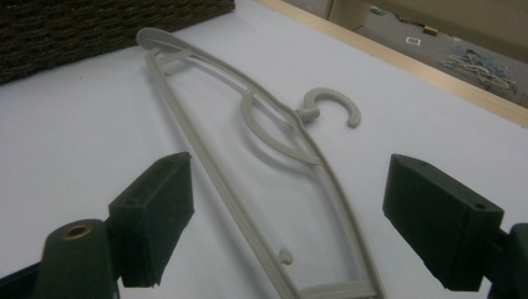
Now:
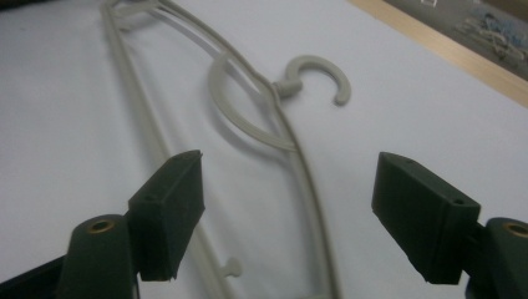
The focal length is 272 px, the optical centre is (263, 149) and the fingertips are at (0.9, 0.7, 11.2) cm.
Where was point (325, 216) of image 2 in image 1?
[354, 218]
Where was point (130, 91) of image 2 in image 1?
[174, 123]
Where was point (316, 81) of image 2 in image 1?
[330, 109]
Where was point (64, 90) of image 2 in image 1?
[117, 124]
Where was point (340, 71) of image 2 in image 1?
[349, 100]
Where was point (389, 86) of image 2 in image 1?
[393, 110]
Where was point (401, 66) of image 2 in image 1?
[401, 94]
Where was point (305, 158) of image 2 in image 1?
[330, 170]
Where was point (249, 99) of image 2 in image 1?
[276, 126]
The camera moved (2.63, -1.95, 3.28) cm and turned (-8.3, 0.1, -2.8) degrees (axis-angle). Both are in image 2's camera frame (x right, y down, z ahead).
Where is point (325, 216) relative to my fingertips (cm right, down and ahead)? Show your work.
In image 1: (354, 218)
Lens distortion: small
Without the rotation = (354, 218) rotated by (8.3, -0.1, 2.8) degrees = (349, 181)
Parallax in y = 181 - 216 = -35 px
Pixels from centre = 181 - 149 = 32 px
Depth = (focal length · move down - pixels from centre · move ahead) / parallax = (272 · (-1.95) - 32 · 3.28) / (-35) = (-530.4 - 104.96) / (-35) = -635.36 / (-35) = 18.2 cm
Right of the camera = (x - centre x) · depth / focal length = (325 - 263) · 18.2 / 272 = 4.1 cm
Down from the camera = (y - centre y) · depth / focal length = (216 - 149) · 18.2 / 272 = 4.5 cm
From the fingertips = (right, down, depth) - fingertips = (4.1, 4.5, 18.2) - (0.9, 0.7, 11.2) = (3.2, 3.8, 7.0) cm
Between the fingers? no
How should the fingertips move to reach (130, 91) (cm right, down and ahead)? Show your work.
In image 1: (174, 123)
Lens distortion: small
Without the rotation = (174, 123) rotated by (8.3, -0.1, 2.8) degrees = (174, 78)
Parallax in x = 174 - 130 = 44 px
Pixels from centre = 174 - 263 = -89 px
Depth = (focal length · move right - pixels from centre · move ahead) / parallax = (272 · 2.63 - (-89) · 3.28) / 44 = (715.36 - (-291.92)) / 44 = 1007.28 / 44 = 22.9 cm
Right of the camera ≈ -11.4 cm
Down from the camera ≈ -4.9 cm
From the fingertips = (right, down, depth) - fingertips = (-11.4, -4.9, 22.9) - (0.9, 0.7, 11.2) = (-12.3, -5.6, 11.7) cm
Between the fingers? no
